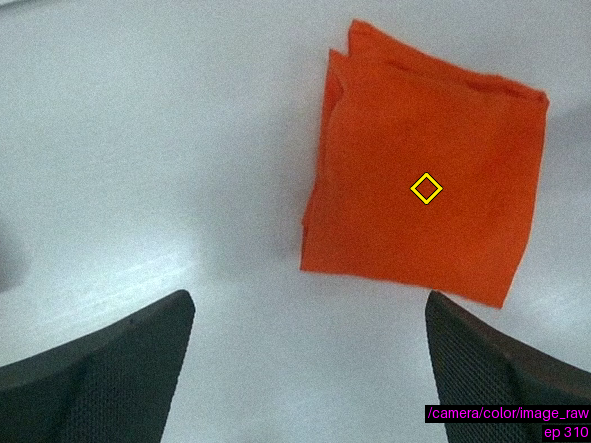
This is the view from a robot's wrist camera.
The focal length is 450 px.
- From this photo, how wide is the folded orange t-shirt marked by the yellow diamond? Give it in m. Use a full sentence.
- Width-wise, the folded orange t-shirt marked by the yellow diamond comes in at 0.189 metres.
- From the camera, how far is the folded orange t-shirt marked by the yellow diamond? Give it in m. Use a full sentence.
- From the viewpoint of this photo, the folded orange t-shirt marked by the yellow diamond is 0.351 metres away.
